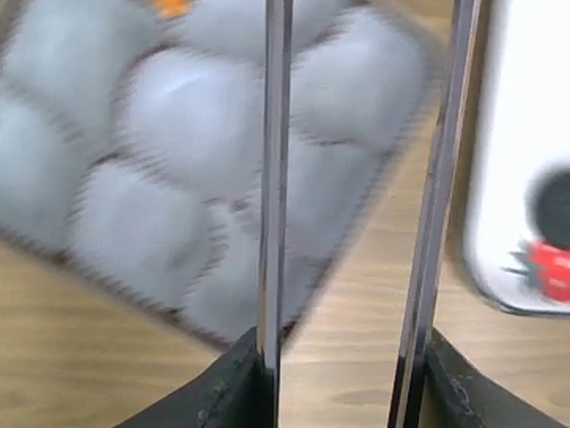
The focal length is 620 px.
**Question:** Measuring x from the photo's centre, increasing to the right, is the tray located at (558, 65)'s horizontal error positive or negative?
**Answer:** Positive

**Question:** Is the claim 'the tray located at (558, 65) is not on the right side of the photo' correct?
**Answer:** No

